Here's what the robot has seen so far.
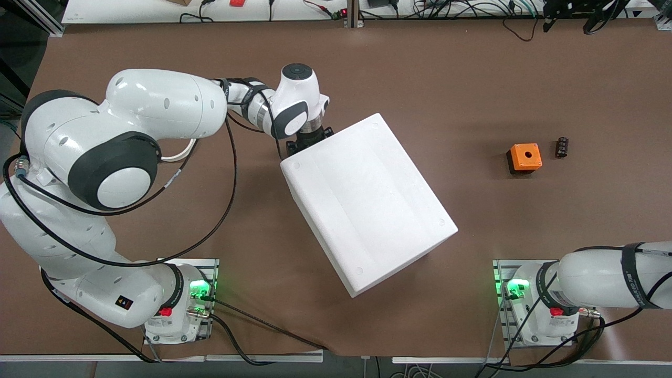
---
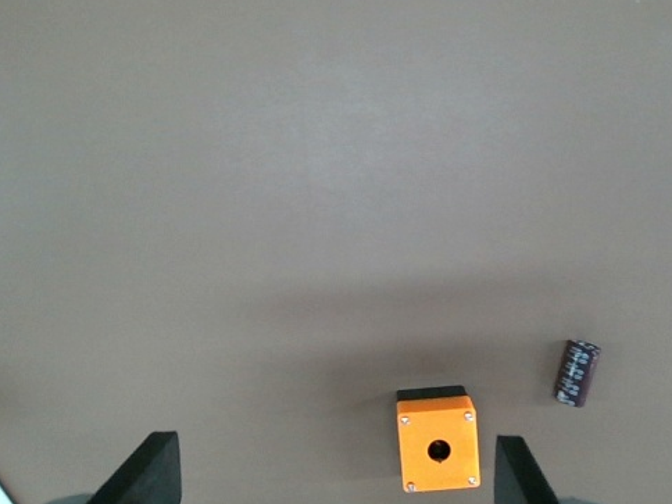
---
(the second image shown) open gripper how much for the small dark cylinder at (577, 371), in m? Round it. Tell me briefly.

Approximately 0.03 metres.

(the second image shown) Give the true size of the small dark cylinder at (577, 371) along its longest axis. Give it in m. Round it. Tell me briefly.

I make the small dark cylinder at (577, 371) about 0.06 metres.

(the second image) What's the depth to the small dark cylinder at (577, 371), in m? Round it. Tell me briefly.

It's about 0.53 metres away.

